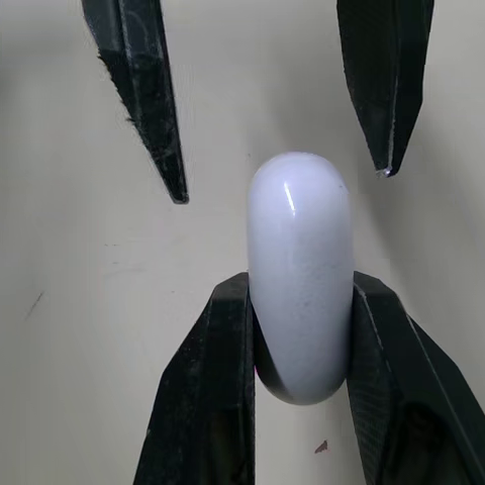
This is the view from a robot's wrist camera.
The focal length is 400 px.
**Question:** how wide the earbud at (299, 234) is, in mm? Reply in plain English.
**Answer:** A grasp on the earbud at (299, 234) requires a jaw opening of about 19 mm.

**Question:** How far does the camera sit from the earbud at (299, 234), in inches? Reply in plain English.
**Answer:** The earbud at (299, 234) appears at a camera distance of 2.7 in.

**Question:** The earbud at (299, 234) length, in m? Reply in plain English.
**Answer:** Measured along its longest side, the earbud at (299, 234) is about 0.048 m.

